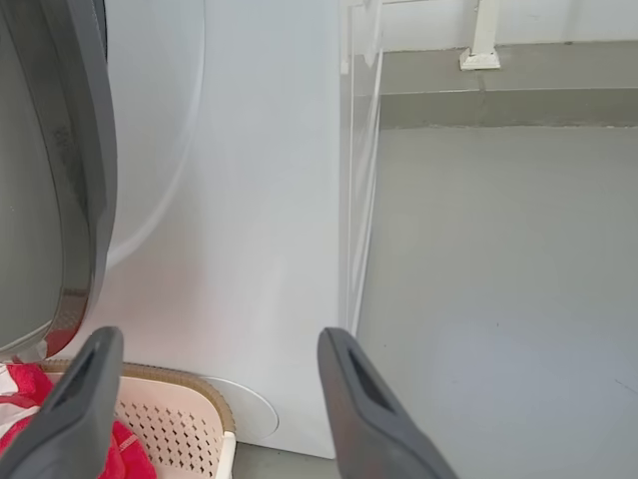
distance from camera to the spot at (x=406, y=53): 117.2 cm.
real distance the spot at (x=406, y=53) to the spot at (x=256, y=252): 97.2 cm.
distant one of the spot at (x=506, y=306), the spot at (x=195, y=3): The spot at (x=506, y=306).
